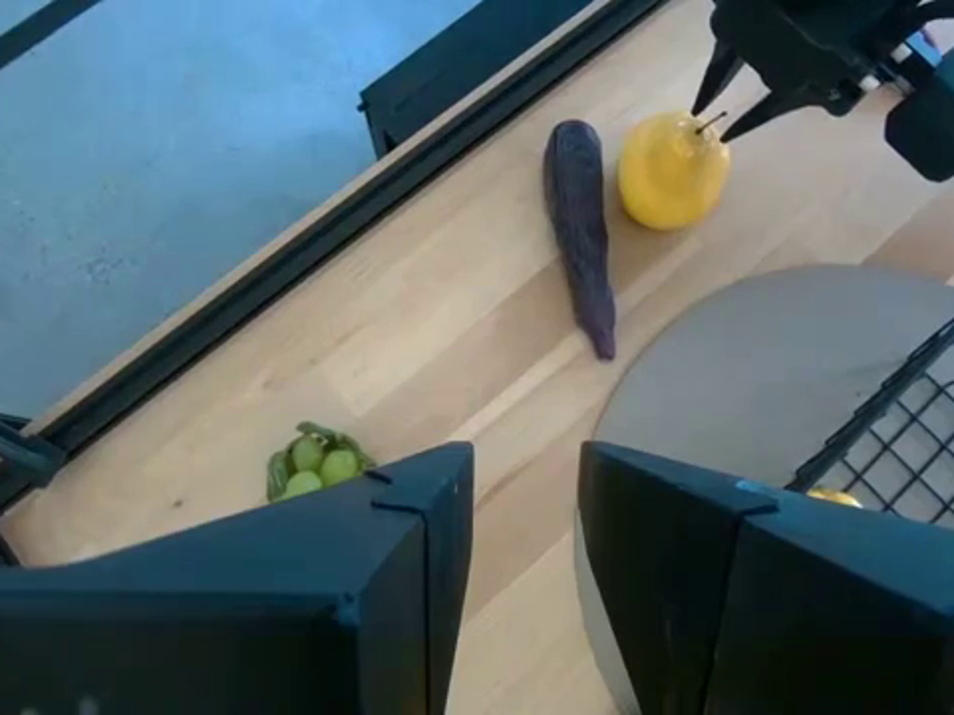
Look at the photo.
the purple eggplant tip-to-tip length (meters) = 0.15
the purple eggplant at column 573, row 151 ↔ the yellow fruit at column 674, row 157 distance (meters) = 0.07
depth of the yellow fruit at column 674, row 157 (meters) = 0.39
the yellow fruit at column 674, row 157 aperture needed (meters) = 0.07
